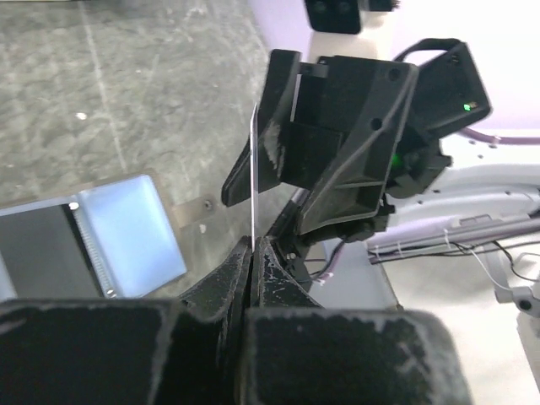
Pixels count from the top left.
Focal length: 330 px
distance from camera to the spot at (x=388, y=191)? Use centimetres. About 35.4 centimetres.
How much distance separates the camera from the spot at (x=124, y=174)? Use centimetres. About 30.2 centimetres.
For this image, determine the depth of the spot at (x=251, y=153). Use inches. About 8.1 inches.
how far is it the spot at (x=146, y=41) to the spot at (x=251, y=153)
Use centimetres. About 26.1 centimetres.
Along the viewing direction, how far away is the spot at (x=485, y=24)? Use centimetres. About 56.5 centimetres.
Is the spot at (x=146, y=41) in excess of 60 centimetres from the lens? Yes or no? No.
